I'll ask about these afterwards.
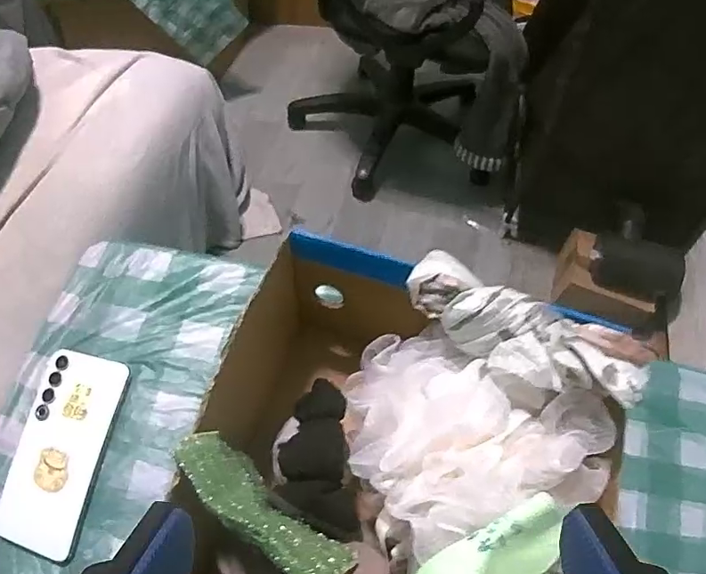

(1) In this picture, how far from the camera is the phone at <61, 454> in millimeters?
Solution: 350
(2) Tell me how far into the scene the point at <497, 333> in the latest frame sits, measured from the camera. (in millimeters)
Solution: 280
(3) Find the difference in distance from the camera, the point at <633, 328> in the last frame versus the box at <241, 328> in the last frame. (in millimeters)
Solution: 919
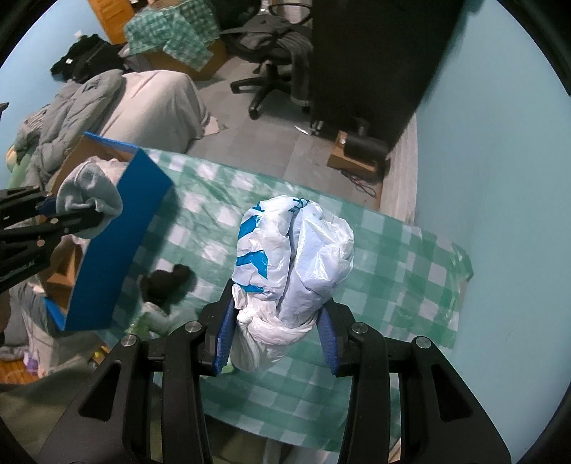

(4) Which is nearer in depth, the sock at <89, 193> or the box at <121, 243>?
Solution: sock
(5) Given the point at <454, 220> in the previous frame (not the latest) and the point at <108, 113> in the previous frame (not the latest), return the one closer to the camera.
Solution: point at <108, 113> in the previous frame (not the latest)
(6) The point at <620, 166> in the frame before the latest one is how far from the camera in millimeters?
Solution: 1052
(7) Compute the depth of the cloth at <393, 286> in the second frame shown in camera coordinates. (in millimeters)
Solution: 277
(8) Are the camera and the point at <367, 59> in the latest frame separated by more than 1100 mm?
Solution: No.
